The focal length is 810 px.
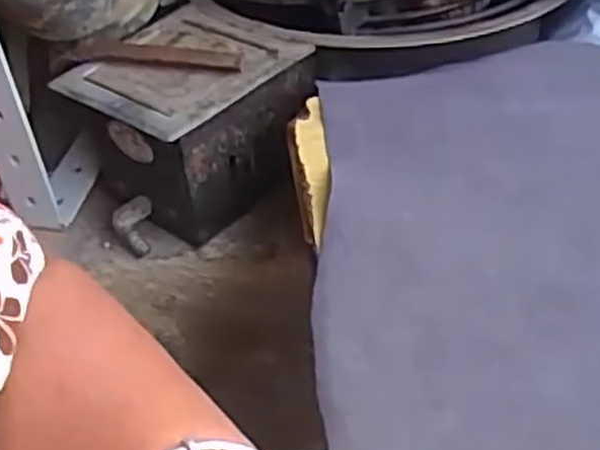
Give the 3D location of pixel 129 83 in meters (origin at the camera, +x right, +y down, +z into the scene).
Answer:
(-0.119, -0.098, 0.552)

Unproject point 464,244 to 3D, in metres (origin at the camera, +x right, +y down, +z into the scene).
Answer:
(0.087, 0.010, 0.440)

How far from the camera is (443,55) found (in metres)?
0.588

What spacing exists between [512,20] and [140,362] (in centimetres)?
42.3

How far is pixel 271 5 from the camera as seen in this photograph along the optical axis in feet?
1.976

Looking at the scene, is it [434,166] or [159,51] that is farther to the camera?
[159,51]

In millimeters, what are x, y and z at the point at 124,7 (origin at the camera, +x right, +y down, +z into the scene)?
(-125, -154, 562)

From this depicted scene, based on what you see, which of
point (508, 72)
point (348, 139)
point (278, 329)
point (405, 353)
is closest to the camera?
point (405, 353)

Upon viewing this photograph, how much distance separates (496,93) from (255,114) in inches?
6.52

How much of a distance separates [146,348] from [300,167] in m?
0.212

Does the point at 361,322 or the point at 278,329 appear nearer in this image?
the point at 361,322

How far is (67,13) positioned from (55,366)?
30.0 cm

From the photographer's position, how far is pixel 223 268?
590 mm

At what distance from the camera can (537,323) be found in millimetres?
403

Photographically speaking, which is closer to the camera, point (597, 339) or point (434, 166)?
point (597, 339)

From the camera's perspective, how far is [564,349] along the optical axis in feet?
1.280

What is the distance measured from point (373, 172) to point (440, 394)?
16.4cm

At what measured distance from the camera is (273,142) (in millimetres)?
599

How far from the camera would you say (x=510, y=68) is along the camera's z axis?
588mm

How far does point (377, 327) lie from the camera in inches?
15.41

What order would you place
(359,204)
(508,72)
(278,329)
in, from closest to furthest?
(359,204)
(508,72)
(278,329)

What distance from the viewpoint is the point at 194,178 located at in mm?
548

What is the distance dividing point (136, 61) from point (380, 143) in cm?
18.5
